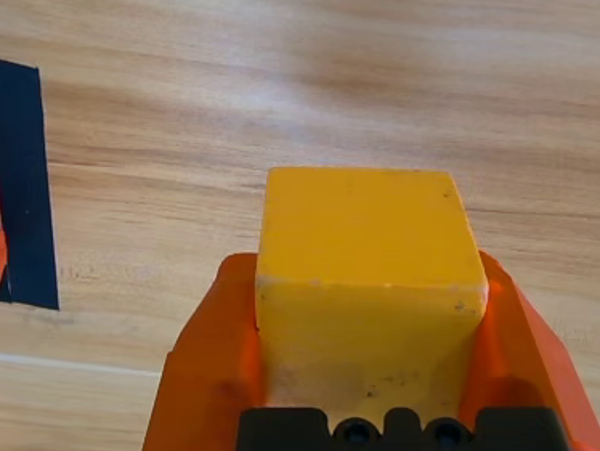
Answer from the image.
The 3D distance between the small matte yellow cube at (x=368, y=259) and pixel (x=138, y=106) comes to 13.2 centimeters.
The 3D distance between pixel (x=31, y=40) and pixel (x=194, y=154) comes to 6.6 centimeters.
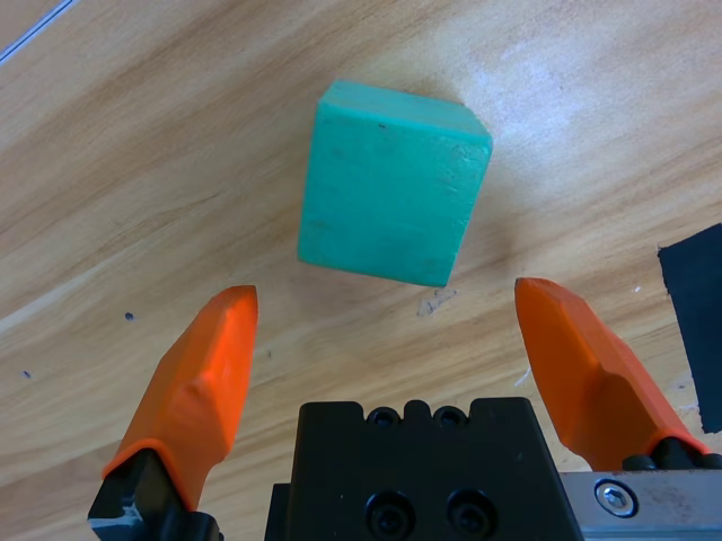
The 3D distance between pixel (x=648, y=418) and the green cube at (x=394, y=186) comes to 7.1 centimeters.
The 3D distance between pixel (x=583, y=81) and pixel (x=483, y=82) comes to 2.9 centimeters.
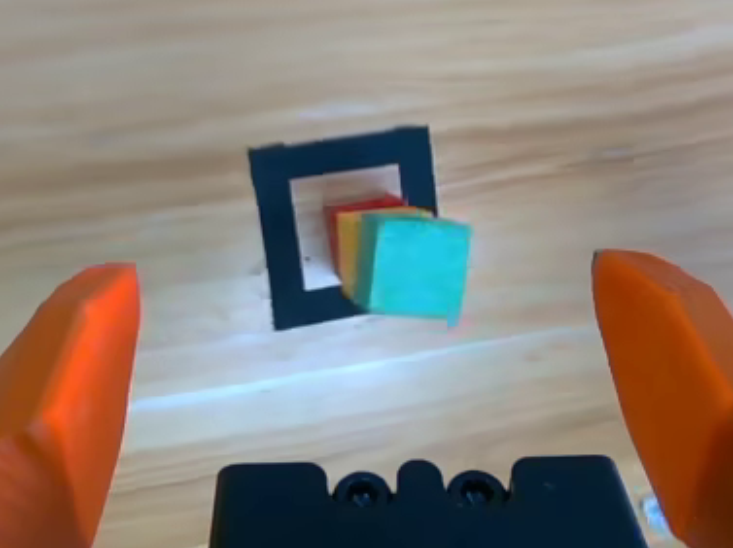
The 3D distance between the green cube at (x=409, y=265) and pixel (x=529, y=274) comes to 15.8 centimeters.
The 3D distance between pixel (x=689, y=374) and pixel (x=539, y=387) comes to 36.2 centimeters.
